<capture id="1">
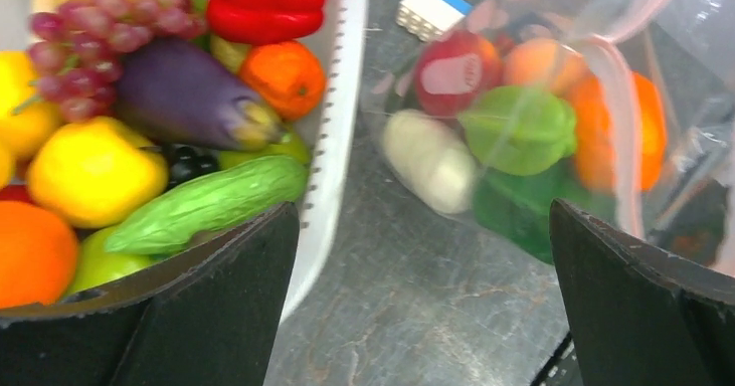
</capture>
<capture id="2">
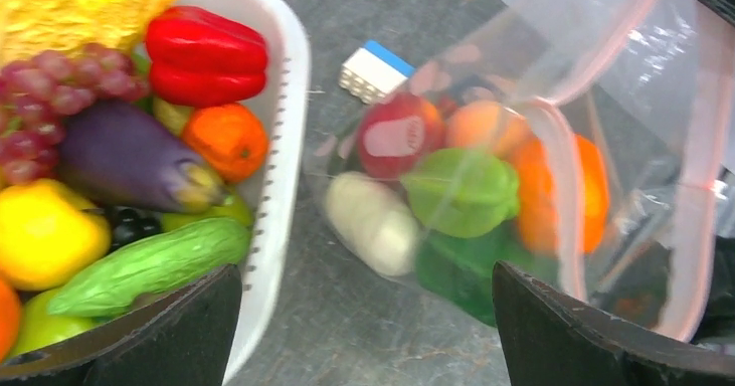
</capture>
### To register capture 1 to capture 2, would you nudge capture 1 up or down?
down

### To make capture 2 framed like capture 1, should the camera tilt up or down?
down

